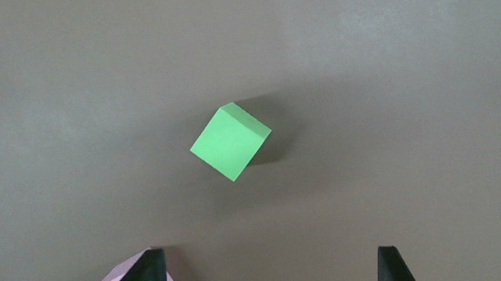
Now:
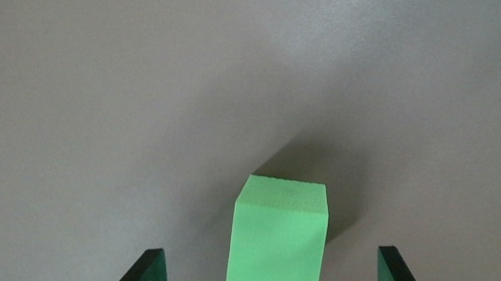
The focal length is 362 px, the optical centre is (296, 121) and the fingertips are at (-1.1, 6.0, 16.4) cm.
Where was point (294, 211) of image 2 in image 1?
[248, 128]
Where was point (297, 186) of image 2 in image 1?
[255, 121]
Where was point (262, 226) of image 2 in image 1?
[227, 127]
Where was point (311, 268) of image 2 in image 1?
[241, 162]
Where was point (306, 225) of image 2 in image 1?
[250, 138]
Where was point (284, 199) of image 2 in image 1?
[245, 121]
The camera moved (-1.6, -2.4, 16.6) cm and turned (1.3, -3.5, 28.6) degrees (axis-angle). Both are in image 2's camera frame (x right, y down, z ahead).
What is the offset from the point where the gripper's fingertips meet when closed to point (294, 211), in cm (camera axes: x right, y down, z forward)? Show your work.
In image 1: (248, 128)
Lens distortion: small
With the camera's turn undone = (248, 128) rotated by (-1.3, 3.5, -28.6) degrees = (281, 152)
Shift in y = 152 - 211 = -59 px
Pixels from centre = 152 - 121 = 31 px
Depth = (focal length · move down - pixels from centre · move ahead) / shift = (362 · (-2.4) - 31 · 16.6) / (-59) = (-868.8 - 514.6) / (-59) = -1383.4 / (-59) = 23.4 cm
Right of the camera = (x - centre x) · depth / focal length = (294 - 296) · 23.4 / 362 = -0.1 cm
Down from the camera = (y - centre y) · depth / focal length = (211 - 121) · 23.4 / 362 = 5.8 cm
From the fingertips = (right, down, depth) - fingertips = (-0.1, 5.8, 23.4) - (-1.1, 6.0, 16.4) = (1.0, -0.2, 7.0) cm
Between the fingers? no
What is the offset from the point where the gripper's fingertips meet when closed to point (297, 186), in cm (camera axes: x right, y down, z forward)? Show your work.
In image 1: (255, 121)
Lens distortion: small
With the camera's turn undone = (255, 121) rotated by (-1.3, 3.5, -28.6) degrees = (283, 143)
Shift in y = 143 - 186 = -43 px
Pixels from centre = 143 - 121 = 22 px
Depth = (focal length · move down - pixels from centre · move ahead) / shift = (362 · (-2.4) - 22 · 16.6) / (-43) = (-868.8 - 365.2) / (-43) = -1234 / (-43) = 28.7 cm
Right of the camera = (x - centre x) · depth / focal length = (297 - 296) · 28.7 / 362 = 0.1 cm
Down from the camera = (y - centre y) · depth / focal length = (186 - 121) · 28.7 / 362 = 5.2 cm
From the fingertips = (right, down, depth) - fingertips = (0.1, 5.2, 28.7) - (-1.1, 6.0, 16.4) = (1.2, -0.8, 12.3) cm
Between the fingers? no
